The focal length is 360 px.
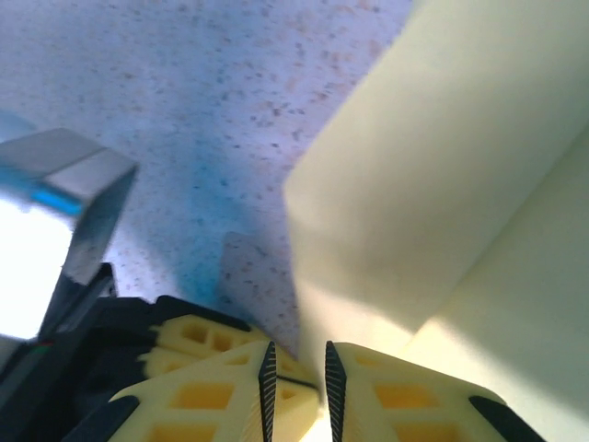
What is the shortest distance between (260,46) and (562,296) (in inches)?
4.74

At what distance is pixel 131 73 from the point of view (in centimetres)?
18.8

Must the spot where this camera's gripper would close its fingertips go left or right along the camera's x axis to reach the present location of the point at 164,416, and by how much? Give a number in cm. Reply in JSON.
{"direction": "left", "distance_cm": 2.2}

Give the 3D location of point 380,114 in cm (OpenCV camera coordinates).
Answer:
(2.5, -3.2, 10.6)

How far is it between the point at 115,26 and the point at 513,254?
8.42 inches

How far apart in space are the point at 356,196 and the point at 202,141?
0.081 meters

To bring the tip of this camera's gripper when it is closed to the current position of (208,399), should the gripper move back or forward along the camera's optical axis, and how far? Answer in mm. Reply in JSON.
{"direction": "back", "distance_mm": 22}

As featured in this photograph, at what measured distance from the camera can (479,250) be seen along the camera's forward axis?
9.4cm

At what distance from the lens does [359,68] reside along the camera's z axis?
10.8 centimetres

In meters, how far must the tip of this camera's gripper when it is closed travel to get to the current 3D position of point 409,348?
0.039

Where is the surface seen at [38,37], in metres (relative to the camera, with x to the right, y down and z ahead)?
(-0.187, -0.136, 0.260)

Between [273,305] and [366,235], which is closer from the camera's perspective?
[366,235]

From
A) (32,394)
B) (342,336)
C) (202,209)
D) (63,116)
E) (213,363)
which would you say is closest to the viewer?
(213,363)

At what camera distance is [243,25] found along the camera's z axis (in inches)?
5.26

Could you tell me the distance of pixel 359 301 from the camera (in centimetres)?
12.1

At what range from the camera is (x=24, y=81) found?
294mm

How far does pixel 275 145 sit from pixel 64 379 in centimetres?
10.0

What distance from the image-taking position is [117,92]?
200 millimetres

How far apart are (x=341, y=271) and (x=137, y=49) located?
153 millimetres

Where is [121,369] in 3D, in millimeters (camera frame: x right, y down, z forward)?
(-54, 45, 111)

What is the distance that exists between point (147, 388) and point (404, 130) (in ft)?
0.292

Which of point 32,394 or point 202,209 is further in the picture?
point 202,209

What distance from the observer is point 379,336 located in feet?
0.388

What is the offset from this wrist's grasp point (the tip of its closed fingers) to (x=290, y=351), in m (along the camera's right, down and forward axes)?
(-0.004, 0.017, 0.053)

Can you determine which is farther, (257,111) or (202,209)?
(202,209)

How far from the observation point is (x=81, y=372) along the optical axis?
10.9cm

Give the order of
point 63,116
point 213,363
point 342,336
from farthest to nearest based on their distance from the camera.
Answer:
point 63,116 > point 342,336 > point 213,363
